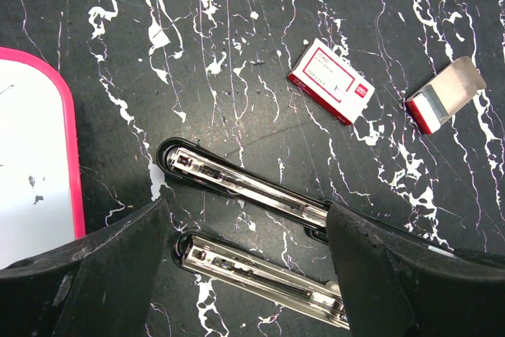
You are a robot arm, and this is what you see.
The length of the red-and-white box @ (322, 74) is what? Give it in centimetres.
approximately 7.0cm
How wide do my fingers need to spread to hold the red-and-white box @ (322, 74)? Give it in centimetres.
approximately 4.1cm
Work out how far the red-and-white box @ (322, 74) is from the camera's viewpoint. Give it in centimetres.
approximately 25.1cm
